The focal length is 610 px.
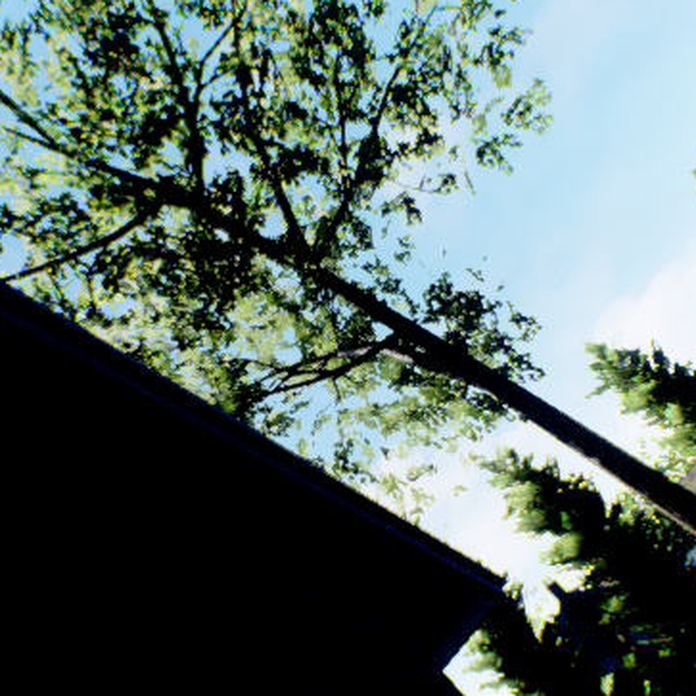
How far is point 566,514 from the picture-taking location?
22225 mm

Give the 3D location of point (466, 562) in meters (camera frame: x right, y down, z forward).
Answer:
(0.99, 1.81, 5.07)

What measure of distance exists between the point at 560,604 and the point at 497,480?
93.4 ft

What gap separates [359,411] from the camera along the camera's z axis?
2057 centimetres

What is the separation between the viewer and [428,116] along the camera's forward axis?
14.6 m

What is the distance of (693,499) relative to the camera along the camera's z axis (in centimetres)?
1071

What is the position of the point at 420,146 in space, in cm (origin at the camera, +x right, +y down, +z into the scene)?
(186, -511, 1599)

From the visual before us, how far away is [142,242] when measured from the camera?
14102mm

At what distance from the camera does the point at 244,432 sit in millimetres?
3672

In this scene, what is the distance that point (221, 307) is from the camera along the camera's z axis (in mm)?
14315

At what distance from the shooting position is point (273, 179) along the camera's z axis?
13.6m

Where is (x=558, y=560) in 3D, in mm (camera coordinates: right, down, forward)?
(7856, 7972, 22621)

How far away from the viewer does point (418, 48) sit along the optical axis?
13.3 meters

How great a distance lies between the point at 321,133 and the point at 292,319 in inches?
203
